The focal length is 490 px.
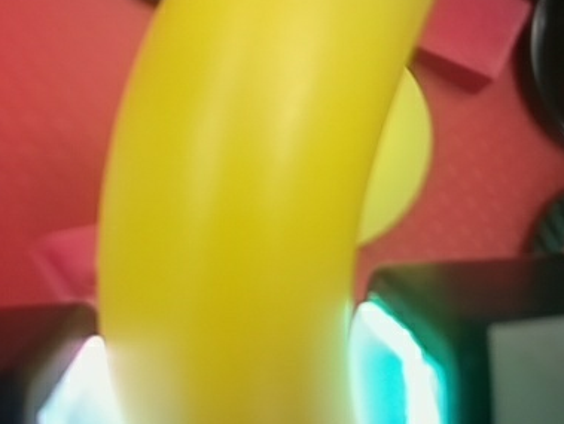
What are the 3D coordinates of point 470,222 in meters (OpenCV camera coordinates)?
(0.076, 0.004, 0.203)

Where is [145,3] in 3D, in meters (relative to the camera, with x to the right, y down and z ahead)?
(-0.048, -0.073, 0.164)

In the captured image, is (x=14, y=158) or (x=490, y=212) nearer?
(x=14, y=158)

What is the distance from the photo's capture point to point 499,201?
0.667 ft

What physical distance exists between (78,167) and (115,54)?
0.043 meters

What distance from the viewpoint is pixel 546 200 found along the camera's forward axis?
206mm

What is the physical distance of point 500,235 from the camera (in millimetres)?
207

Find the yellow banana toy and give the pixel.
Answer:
(261, 171)

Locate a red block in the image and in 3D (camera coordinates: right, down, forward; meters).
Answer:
(470, 37), at (0.064, -0.058, 0.164)

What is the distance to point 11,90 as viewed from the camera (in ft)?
0.530

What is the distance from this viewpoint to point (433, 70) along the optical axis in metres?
0.183

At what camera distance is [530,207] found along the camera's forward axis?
0.206 m

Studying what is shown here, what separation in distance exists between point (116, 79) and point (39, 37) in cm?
3.1

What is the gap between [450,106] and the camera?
19.0cm

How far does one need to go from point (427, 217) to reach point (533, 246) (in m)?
0.045

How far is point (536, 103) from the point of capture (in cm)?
19.0

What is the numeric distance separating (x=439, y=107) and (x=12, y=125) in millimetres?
159
